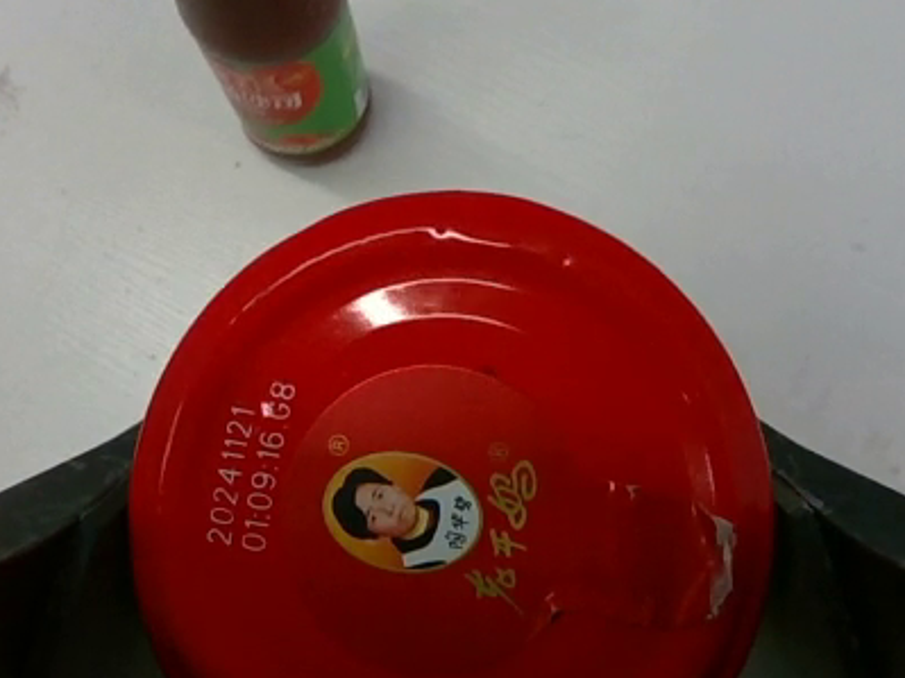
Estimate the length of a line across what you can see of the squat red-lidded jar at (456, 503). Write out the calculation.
Real span ≈ 6.4 cm
Edges: (132, 503), (770, 503)
Span in pixels = 770 - 132 = 638 px
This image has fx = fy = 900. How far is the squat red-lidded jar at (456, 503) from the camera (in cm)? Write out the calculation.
Depth = focal length · real span / span in pixels = 900 · 6.4 / 638 = 9.0 cm
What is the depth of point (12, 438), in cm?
32.9
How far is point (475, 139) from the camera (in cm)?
36.0
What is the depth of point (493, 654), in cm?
8.2
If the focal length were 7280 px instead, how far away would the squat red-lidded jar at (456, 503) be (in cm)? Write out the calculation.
Depth = focal length · real span / span in pixels = 7280 · 6.4 / 638 = 73.0 cm
